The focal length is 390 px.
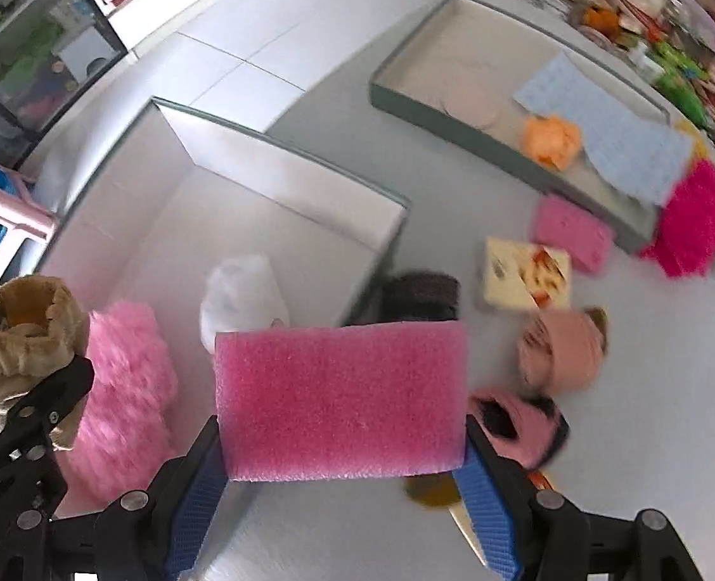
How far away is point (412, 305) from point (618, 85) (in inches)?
14.50

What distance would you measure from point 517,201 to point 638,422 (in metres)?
0.220

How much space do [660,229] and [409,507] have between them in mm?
317

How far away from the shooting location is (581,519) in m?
0.060

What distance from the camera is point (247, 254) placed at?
29.4cm

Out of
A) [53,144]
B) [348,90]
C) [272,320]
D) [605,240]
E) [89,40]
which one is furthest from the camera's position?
[53,144]

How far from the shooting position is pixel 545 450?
8.50 inches

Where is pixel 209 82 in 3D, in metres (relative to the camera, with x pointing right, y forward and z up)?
(-0.447, 1.029, 0.656)

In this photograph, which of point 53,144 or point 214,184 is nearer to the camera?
point 214,184

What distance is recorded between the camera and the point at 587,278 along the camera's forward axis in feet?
0.954

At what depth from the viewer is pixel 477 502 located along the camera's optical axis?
3.28 inches

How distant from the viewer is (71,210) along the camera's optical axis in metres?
0.208

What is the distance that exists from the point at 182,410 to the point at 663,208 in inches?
17.25

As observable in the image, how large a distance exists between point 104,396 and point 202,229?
0.506 ft

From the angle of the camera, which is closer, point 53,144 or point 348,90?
point 348,90

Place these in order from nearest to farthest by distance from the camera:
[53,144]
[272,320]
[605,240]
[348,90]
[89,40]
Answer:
[272,320] → [605,240] → [348,90] → [89,40] → [53,144]

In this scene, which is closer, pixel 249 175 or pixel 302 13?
pixel 249 175

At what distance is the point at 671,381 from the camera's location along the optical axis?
0.874 feet

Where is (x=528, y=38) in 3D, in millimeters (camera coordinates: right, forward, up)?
(196, 345, 290)

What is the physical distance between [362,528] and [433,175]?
0.925ft

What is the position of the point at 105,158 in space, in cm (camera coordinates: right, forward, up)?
(-17.0, 21.6, 9.4)

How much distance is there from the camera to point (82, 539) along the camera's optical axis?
0.178ft

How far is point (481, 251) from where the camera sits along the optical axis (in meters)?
0.297
